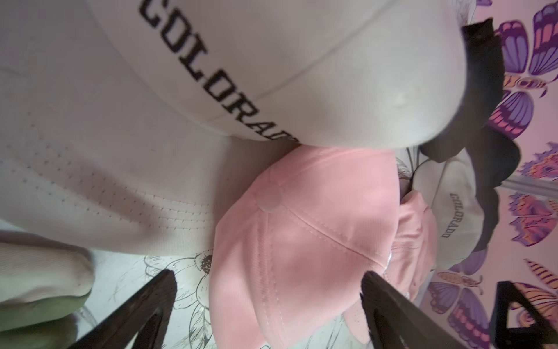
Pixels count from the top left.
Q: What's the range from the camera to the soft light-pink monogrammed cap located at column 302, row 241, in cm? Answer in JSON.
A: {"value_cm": 12.0}
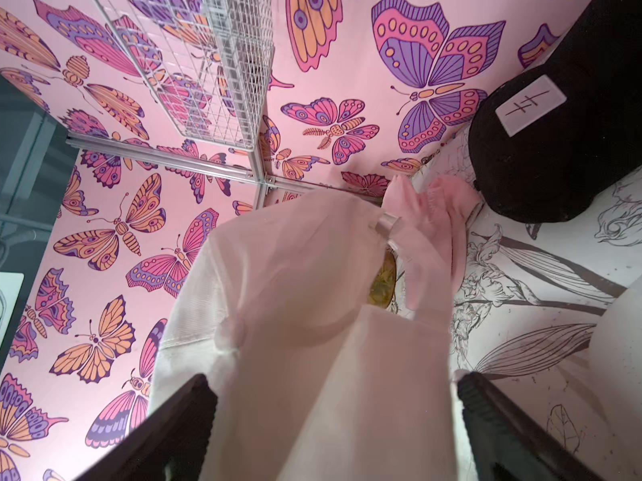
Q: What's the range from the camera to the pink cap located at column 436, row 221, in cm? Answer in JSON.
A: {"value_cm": 40.4}
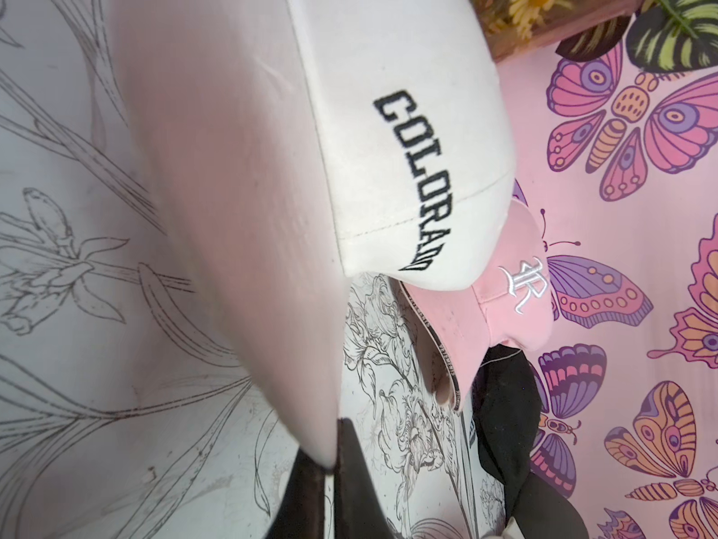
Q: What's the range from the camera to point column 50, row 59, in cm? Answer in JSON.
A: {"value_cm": 9.0}
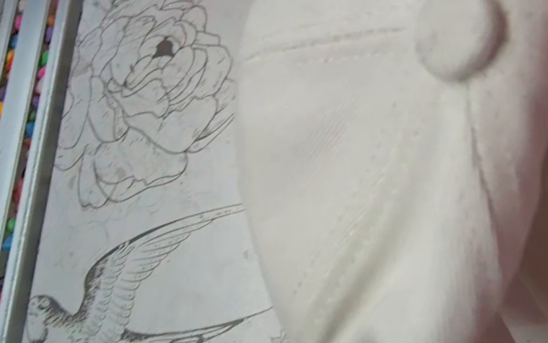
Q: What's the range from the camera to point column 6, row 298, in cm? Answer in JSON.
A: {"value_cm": 34.0}
